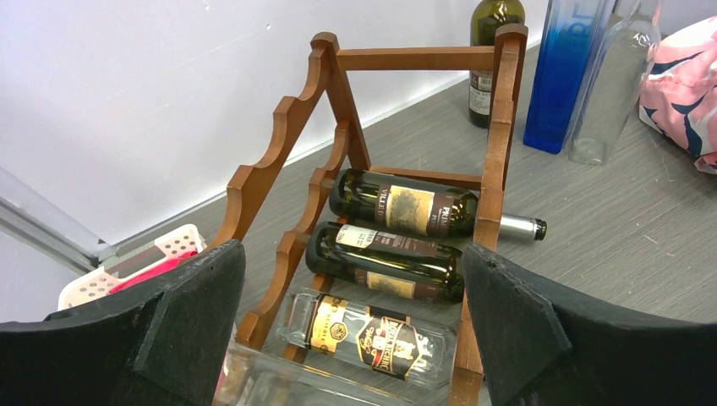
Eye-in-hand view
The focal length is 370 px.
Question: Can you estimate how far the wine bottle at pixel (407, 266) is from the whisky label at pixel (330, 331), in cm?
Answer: Approximately 11.5 centimetres.

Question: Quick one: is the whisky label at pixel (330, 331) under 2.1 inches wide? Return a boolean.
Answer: True

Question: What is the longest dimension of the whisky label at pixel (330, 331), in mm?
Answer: Approximately 59 millimetres.

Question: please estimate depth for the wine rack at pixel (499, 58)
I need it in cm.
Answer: Approximately 36.2 centimetres.

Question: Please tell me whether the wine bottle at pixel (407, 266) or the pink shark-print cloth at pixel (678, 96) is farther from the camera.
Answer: The pink shark-print cloth.

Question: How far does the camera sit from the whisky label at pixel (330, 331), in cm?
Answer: Approximately 39.8 centimetres.

